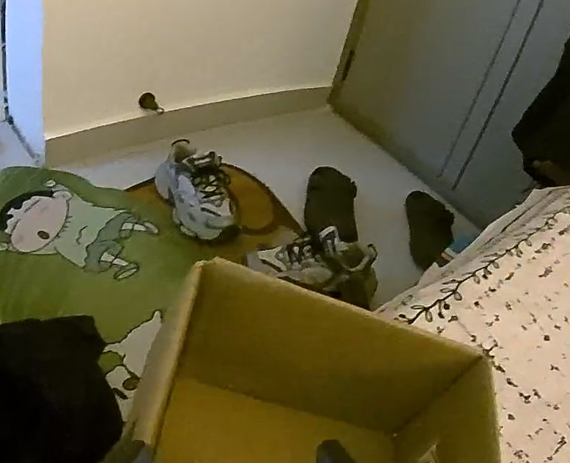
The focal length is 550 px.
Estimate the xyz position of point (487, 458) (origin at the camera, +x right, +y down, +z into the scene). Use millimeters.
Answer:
(94, 98, 219)

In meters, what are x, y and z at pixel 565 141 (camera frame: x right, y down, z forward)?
(0.403, -0.143, 0.709)

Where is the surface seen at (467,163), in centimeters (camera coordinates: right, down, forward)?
(48.6, -19.3, 139.8)

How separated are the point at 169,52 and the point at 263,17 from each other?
27.2 centimetres

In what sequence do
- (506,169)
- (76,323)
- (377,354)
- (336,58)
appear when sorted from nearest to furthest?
1. (377,354)
2. (76,323)
3. (506,169)
4. (336,58)

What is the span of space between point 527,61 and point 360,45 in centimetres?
52.9

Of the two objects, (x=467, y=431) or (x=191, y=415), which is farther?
(x=191, y=415)

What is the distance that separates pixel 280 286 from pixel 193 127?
3.885 feet

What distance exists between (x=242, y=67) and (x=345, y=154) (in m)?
0.36

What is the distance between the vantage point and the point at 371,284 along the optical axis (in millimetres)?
1005

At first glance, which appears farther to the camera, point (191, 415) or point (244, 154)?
point (244, 154)

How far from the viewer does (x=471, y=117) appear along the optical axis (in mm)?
1357

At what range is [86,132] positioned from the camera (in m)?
1.17

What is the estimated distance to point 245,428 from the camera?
28.3cm

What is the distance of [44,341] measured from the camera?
745 mm

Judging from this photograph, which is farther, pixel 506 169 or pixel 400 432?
pixel 506 169

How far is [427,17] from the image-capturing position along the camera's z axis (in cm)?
136.4

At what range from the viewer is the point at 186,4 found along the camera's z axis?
3.769 feet

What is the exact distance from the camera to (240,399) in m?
0.29

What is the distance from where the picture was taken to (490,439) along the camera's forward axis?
0.22 meters

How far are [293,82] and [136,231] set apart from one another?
0.72 meters

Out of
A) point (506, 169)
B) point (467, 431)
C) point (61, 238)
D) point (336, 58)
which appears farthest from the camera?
point (336, 58)

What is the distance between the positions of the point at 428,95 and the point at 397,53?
155 millimetres
